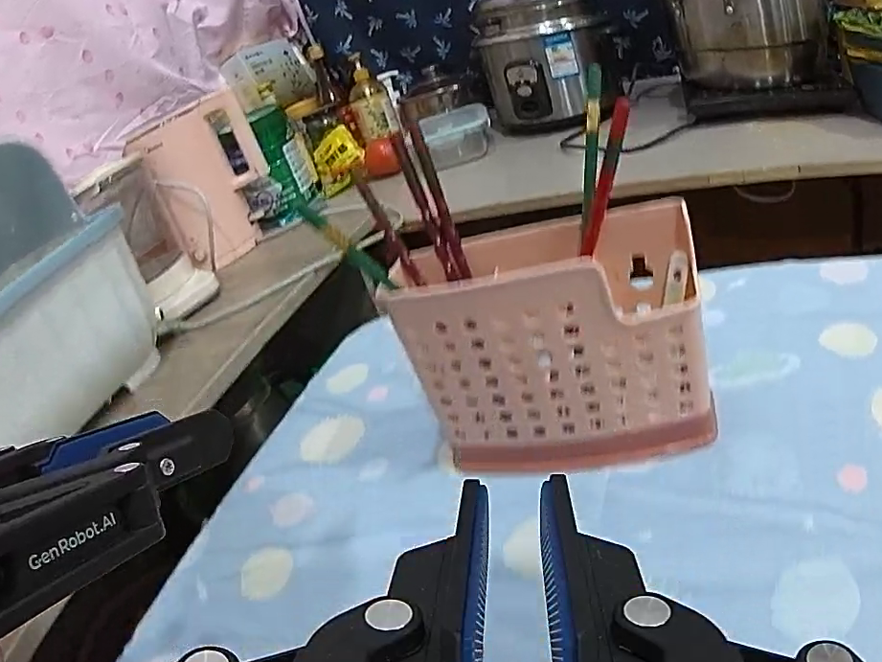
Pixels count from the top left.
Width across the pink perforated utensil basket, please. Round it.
roughly 7 inches
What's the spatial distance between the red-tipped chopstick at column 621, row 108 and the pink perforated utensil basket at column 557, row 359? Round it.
roughly 6 inches
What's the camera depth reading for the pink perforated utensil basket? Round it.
roughly 13 inches
